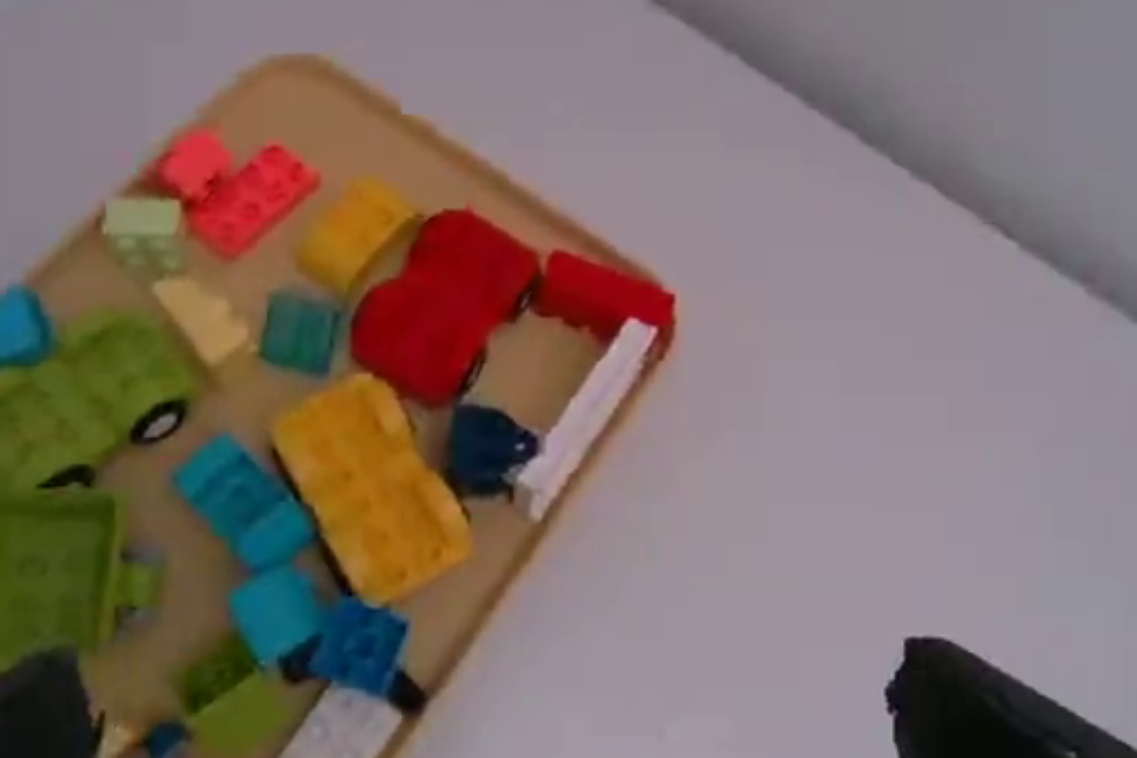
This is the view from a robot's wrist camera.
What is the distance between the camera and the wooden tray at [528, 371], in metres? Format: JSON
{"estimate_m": 0.432}
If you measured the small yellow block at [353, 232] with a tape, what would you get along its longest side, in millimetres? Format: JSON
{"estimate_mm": 61}
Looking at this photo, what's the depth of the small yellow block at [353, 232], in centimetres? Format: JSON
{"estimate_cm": 42.7}
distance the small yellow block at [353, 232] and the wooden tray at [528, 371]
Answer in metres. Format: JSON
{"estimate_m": 0.109}
